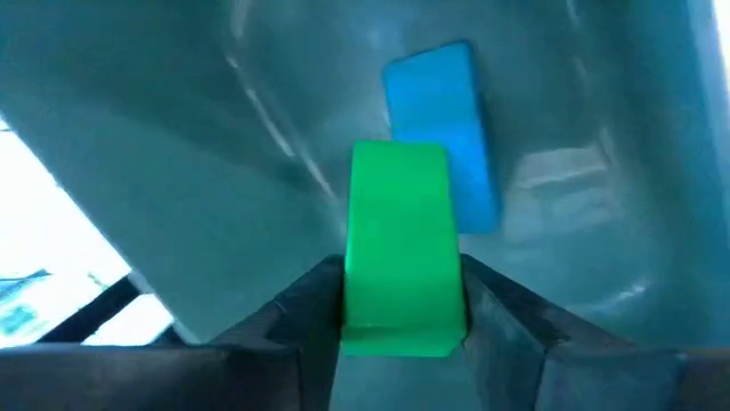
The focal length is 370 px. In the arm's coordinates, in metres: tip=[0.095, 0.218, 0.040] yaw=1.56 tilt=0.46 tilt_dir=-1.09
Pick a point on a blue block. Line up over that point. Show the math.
Blue block: at (443, 130)
Going straight down, the gripper lands at: (401, 273)
Offset right in the image ≈ 0.002 m
Offset up in the image ≈ 0.034 m
Image right, in the arm's axes = (cos(yaw), sin(yaw)) = (cos(1.56), sin(1.56)) = (0.011, 1.000)
Image up, in the arm's axes = (-sin(yaw), cos(yaw)) = (-1.000, 0.011)
Move = offset right × image right + offset up × image up = 0.002 × (0.011, 1.000) + 0.034 × (-1.000, 0.011) = (-0.034, 0.002) m
Goal = tip + move = (0.095, 0.218) + (-0.034, 0.002) = (0.061, 0.220) m
Length of the move = √((-0.034)² + 0.002²) = 0.034 m
Already lined up (within 0.02 m)? 0.034 ≥ 0.02, so no
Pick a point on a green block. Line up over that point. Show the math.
Green block: at (402, 247)
Going straight down, the gripper lands at: (401, 273)
Offset right in the image ≈ 0.002 m
Offset up in the image ≈ 0.015 m
Image right, in the arm's axes = (cos(yaw), sin(yaw)) = (cos(1.56), sin(1.56)) = (0.011, 1.000)
Image up, in the arm's axes = (-sin(yaw), cos(yaw)) = (-1.000, 0.011)
Move = offset right × image right + offset up × image up = 0.002 × (0.011, 1.000) + 0.015 × (-1.000, 0.011) = (-0.015, 0.002) m
Goal = tip + move = (0.095, 0.218) + (-0.015, 0.002) = (0.080, 0.220) m
Length of the move = √((-0.015)² + 0.002²) = 0.015 m
Already lined up (within 0.02 m)? 0.015 < 0.02, so yes
